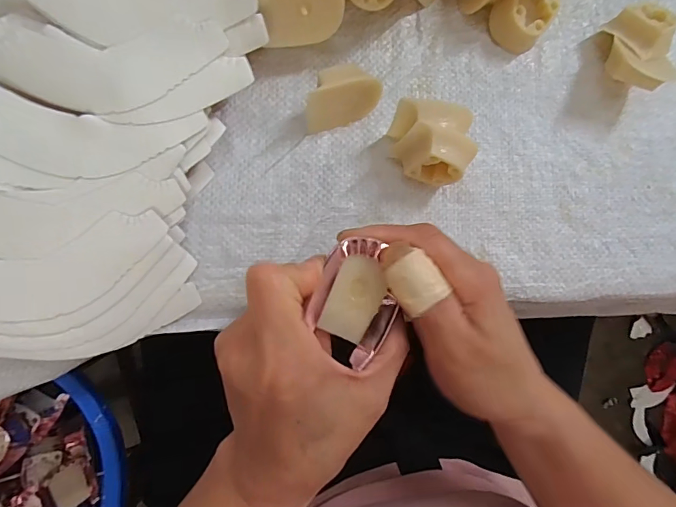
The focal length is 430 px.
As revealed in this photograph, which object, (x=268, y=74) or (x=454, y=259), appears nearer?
(x=454, y=259)

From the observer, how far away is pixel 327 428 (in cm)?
18.2

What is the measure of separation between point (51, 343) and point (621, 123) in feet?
1.229

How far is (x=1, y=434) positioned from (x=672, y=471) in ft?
4.095

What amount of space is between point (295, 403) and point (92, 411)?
0.761 feet

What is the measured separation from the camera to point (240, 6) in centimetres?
21.2

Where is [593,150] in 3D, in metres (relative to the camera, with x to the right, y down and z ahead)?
(0.172, -0.069, 0.282)

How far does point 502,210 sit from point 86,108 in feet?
0.799

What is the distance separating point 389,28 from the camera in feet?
0.889

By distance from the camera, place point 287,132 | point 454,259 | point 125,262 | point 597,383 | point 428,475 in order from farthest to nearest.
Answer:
point 597,383 > point 428,475 > point 287,132 > point 125,262 > point 454,259

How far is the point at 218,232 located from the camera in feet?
0.819

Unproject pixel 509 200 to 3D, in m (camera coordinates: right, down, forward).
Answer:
(0.111, -0.034, 0.273)

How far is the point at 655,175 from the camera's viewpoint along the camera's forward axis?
11.22 inches

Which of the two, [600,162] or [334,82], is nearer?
[334,82]

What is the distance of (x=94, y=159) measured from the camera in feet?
0.710

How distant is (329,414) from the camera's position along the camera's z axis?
0.592ft

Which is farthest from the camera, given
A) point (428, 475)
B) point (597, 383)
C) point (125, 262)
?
point (597, 383)

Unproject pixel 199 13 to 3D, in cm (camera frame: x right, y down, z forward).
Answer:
(-6.9, -12.1, 21.2)

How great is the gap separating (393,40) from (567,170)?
143 millimetres

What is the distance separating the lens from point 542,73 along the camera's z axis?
28.2cm

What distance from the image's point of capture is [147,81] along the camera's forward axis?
0.709 ft

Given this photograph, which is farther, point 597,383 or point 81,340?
point 597,383

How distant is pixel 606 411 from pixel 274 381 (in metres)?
1.152
